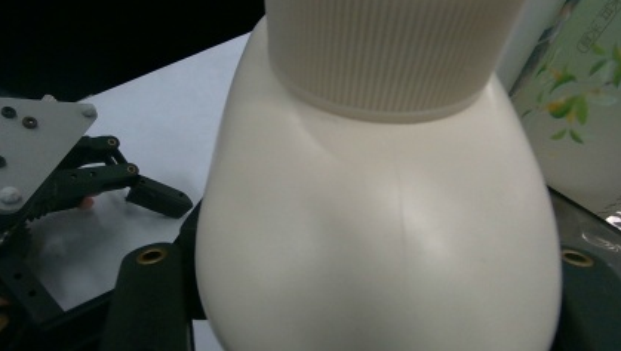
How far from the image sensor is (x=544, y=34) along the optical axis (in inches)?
6.42

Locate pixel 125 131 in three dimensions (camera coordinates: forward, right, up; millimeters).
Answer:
(300, -174, 42)

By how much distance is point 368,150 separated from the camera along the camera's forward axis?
6.3cm

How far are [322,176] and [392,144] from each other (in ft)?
0.050

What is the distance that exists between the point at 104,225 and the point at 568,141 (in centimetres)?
29.6

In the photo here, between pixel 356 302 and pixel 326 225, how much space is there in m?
0.014

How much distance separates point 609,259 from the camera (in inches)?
6.45

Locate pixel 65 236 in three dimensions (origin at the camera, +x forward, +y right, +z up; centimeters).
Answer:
(23.3, -17.9, -4.4)

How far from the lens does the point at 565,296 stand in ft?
0.221

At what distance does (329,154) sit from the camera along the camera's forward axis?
0.063m

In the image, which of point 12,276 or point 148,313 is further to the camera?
point 12,276

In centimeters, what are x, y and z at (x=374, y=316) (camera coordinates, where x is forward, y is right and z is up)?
(5.5, 1.1, -2.4)

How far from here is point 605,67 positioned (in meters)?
0.131

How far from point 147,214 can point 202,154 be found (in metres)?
0.068

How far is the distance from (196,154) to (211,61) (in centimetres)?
14.4

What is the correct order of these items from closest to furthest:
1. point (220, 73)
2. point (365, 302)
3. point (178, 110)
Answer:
point (365, 302), point (178, 110), point (220, 73)

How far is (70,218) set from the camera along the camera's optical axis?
0.794ft

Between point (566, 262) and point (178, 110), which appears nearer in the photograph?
point (566, 262)

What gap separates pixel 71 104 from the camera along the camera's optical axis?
0.477 feet

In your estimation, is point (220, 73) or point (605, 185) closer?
point (605, 185)

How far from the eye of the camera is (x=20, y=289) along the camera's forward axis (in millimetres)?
147

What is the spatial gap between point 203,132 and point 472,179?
274mm

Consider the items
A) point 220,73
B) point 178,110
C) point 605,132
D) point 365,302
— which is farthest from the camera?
point 220,73
